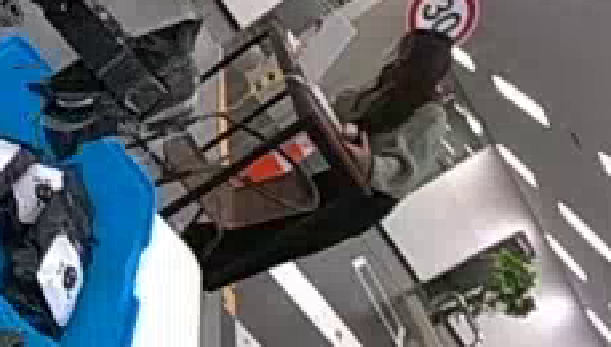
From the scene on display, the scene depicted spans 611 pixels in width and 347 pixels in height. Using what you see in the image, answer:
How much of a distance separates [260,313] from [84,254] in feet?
8.662

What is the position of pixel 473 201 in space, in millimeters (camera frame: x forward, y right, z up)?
(7558, 2057, -350)

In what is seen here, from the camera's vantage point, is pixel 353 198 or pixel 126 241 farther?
pixel 353 198

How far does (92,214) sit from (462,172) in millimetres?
7292

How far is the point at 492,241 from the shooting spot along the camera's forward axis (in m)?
7.625

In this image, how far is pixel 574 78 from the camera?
186.12 inches

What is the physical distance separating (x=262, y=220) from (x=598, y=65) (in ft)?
10.446

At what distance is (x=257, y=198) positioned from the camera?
2121 mm

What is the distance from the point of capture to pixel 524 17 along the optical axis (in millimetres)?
4892

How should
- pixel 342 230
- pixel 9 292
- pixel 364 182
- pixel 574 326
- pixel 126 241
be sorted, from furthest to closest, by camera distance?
pixel 574 326 → pixel 342 230 → pixel 364 182 → pixel 126 241 → pixel 9 292

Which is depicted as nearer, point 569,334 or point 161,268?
point 161,268

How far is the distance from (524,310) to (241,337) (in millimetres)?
5642

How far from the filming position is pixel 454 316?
7.555 meters

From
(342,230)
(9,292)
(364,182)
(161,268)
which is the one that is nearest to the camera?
(9,292)

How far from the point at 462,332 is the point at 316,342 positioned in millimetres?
4369

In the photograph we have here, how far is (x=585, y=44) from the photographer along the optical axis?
168.45 inches

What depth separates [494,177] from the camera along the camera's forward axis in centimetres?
752.0

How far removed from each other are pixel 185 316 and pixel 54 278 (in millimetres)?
292

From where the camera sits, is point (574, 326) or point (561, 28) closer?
point (561, 28)

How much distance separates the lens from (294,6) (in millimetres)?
7186

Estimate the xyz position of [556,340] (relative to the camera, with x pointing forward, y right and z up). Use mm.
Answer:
(7469, 3008, -2033)

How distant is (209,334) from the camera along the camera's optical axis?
2.522m

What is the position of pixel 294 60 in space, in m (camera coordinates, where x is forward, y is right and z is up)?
(2.142, -0.047, 0.417)
